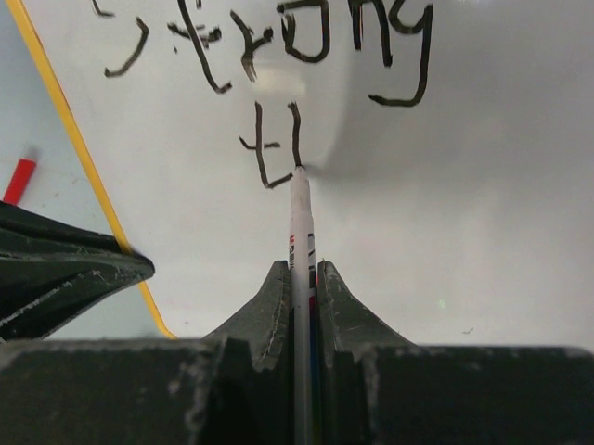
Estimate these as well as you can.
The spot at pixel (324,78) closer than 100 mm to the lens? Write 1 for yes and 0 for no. 0
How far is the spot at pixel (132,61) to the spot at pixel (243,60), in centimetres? ~4.4 cm.
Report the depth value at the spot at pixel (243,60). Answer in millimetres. ~151 mm.
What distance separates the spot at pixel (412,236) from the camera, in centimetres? ~20.1 cm.
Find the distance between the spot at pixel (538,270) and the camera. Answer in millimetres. ~205 mm.
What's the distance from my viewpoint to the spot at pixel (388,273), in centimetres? ~22.1 cm.
